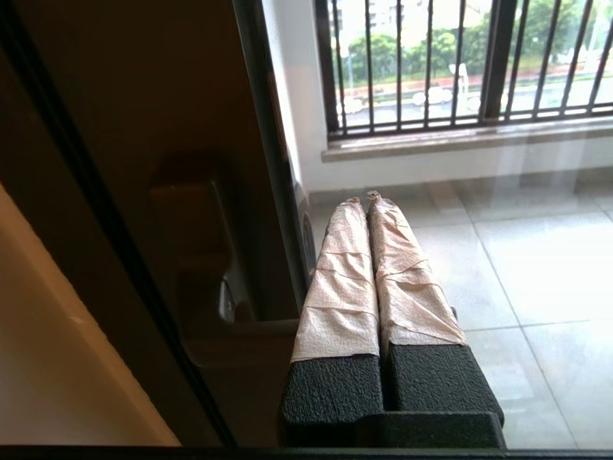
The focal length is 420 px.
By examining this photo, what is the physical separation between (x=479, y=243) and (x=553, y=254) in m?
0.29

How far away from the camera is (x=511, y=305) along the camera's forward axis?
151.9cm

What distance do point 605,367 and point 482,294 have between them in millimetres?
453

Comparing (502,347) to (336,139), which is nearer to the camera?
(502,347)

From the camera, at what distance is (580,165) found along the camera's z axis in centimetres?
205.4

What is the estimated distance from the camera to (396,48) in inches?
78.42

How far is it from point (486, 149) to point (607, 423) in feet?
4.30

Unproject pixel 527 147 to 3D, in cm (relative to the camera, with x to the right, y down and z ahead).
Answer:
(109.1, -40.9, 200.6)

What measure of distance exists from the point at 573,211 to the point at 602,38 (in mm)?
846

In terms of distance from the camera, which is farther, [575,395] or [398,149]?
[398,149]

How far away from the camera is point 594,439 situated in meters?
1.12

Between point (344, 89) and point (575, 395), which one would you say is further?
point (344, 89)

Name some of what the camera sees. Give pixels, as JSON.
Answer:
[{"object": "recessed dark handle fitting", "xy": [207, 256]}]

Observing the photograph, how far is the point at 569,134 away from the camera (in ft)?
6.50

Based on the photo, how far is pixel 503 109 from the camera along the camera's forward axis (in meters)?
2.16

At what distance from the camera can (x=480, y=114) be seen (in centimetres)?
219.6

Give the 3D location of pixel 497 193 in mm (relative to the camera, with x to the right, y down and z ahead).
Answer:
(937, -176, 1997)

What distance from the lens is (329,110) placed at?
7.089 feet
